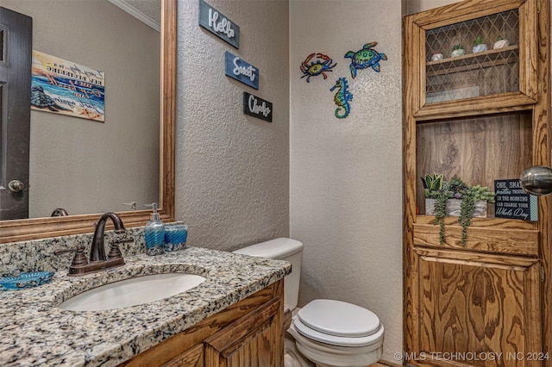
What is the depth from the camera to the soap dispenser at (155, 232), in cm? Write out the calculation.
Edges: (154, 202), (154, 255)
Actual span parallel to the image plane: about 18.2 cm
Span in pixels = 255 - 202 = 53 px
Focal length: about 300 px
Depth = focal length * actual span / span in pixels = 300 * 18.2 / 53 = 103.0 cm
